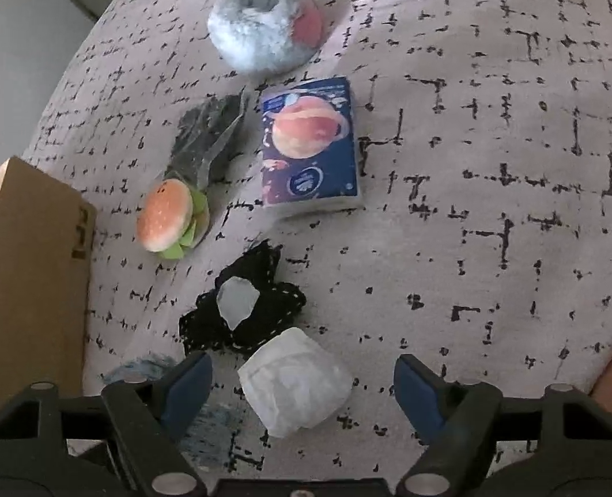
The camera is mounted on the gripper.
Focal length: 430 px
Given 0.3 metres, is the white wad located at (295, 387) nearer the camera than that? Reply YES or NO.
YES
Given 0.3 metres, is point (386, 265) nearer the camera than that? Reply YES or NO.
YES
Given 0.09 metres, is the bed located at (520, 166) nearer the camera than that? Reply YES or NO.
NO
